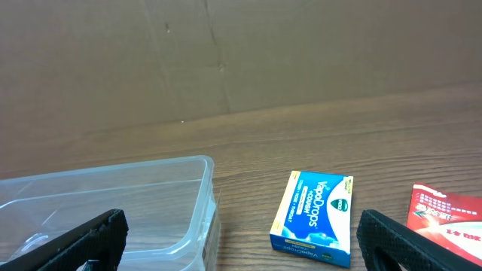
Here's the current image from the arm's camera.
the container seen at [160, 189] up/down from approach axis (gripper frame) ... down 130mm
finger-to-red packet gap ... 262mm
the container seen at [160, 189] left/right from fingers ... left 106mm
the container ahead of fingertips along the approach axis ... 192mm
